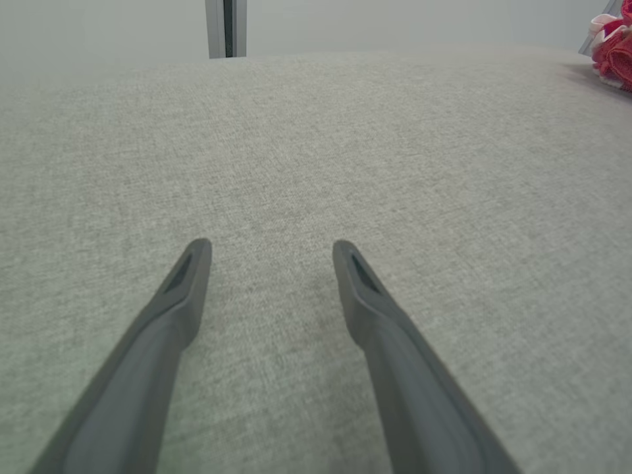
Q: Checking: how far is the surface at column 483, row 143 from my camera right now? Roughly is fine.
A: 192 mm.
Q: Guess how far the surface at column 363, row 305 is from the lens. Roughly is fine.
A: Depth: 80 mm.
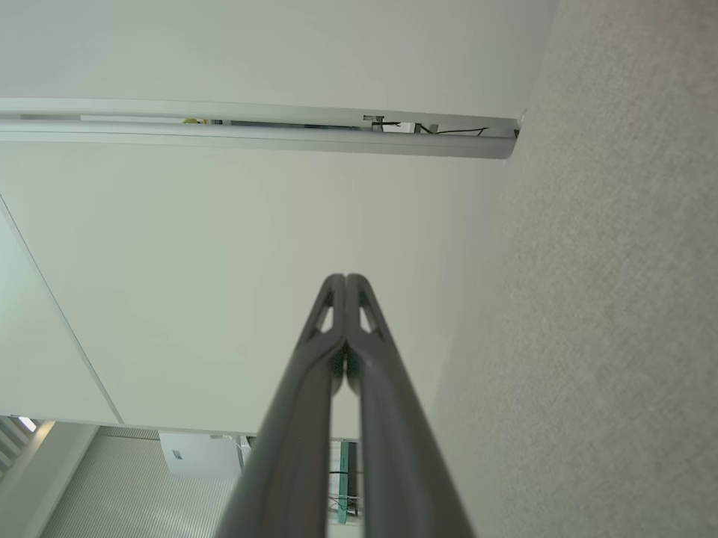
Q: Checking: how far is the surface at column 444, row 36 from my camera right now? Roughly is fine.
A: 554 mm.
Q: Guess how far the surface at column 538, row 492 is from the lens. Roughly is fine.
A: Depth: 261 mm.
